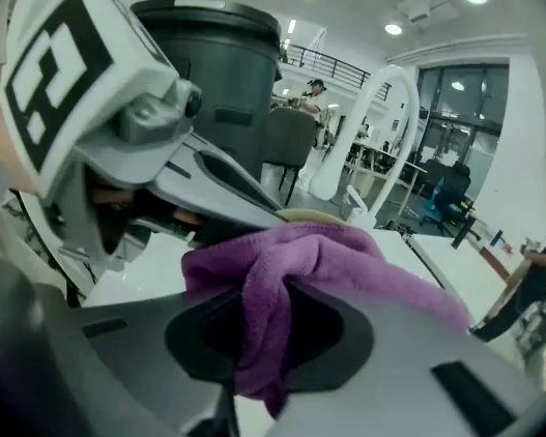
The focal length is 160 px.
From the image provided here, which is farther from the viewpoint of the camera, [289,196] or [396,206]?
[396,206]

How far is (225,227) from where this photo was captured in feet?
0.275

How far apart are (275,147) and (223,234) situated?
1.096 meters

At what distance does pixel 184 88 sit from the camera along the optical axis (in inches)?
2.53

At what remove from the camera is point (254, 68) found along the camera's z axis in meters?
0.329

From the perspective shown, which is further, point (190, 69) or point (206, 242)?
point (190, 69)

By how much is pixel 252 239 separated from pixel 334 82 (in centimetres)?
633.3

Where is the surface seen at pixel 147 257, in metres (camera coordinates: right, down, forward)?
(-0.237, 0.080, 0.249)

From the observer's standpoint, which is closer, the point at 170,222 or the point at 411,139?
the point at 170,222

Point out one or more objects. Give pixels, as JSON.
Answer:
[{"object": "bowl", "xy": [312, 212]}, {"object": "cloth", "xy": [333, 259]}]

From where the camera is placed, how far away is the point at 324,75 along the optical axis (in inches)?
147.76

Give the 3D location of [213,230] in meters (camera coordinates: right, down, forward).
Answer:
(-0.032, 0.007, 0.083)

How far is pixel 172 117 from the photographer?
63 mm

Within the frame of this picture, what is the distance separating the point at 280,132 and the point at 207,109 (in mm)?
717

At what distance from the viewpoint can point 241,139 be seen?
0.450 meters

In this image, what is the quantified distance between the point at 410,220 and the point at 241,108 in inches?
103.74

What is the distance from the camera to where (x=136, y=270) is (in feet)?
0.724

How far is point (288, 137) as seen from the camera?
100.2 centimetres
